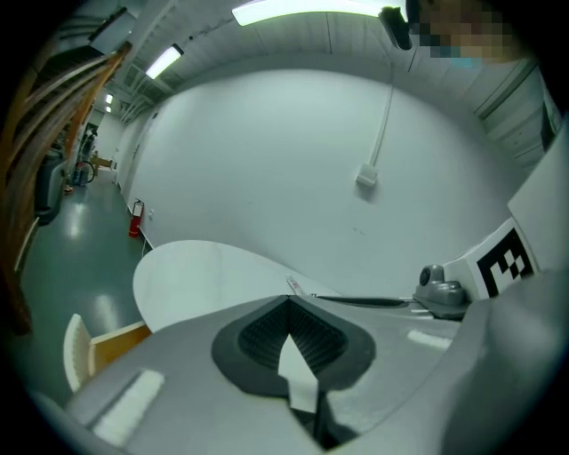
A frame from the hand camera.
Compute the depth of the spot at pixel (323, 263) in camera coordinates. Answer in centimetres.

62 centimetres or so.

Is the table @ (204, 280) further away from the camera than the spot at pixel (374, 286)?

Nope

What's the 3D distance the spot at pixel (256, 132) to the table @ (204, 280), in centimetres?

Roughly 87 centimetres in a straight line.

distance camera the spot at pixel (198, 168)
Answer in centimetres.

88 centimetres or so.

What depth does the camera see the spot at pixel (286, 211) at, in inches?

The camera is 27 inches from the spot at pixel (286, 211).

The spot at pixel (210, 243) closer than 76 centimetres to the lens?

Yep

